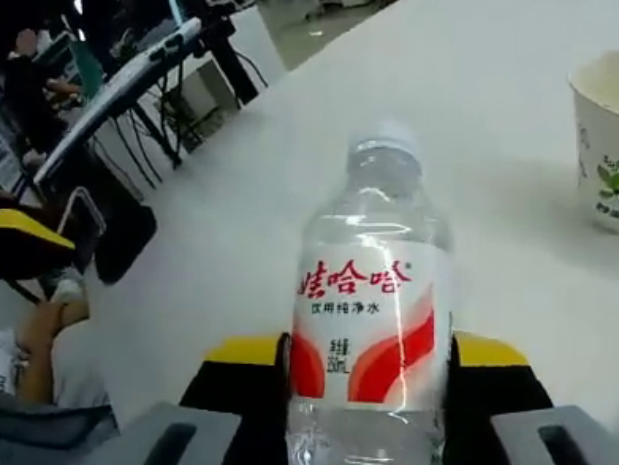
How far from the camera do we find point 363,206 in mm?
107

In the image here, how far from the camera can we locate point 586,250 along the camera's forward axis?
132 millimetres

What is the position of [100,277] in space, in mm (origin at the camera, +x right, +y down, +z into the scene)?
(-244, 59, 331)

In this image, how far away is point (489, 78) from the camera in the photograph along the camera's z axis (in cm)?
25.6

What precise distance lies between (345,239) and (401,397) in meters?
0.049

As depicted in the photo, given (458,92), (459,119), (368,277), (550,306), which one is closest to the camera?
(368,277)

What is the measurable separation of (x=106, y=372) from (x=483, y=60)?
48.1 cm

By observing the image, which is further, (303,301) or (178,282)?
(178,282)

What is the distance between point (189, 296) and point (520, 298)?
0.761 feet

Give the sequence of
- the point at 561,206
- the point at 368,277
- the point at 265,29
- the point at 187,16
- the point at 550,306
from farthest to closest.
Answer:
1. the point at 265,29
2. the point at 187,16
3. the point at 561,206
4. the point at 550,306
5. the point at 368,277

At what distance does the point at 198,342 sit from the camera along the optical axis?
22.2 cm

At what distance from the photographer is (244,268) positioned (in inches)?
9.72

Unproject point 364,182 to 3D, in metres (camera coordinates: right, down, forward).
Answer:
(0.019, -0.018, 0.115)

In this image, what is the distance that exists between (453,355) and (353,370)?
3.3 centimetres

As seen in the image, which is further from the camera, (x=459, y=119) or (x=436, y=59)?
(x=436, y=59)

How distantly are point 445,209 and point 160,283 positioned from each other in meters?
0.248

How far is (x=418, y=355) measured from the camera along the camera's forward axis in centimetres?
8.2

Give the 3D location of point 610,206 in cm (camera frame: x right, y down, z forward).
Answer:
(14.9, -0.8, 11.7)

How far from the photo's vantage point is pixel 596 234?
13.3 cm

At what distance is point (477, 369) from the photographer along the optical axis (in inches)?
3.07

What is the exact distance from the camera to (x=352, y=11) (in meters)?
3.323

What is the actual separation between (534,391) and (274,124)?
370mm

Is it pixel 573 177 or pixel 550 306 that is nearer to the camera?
pixel 550 306
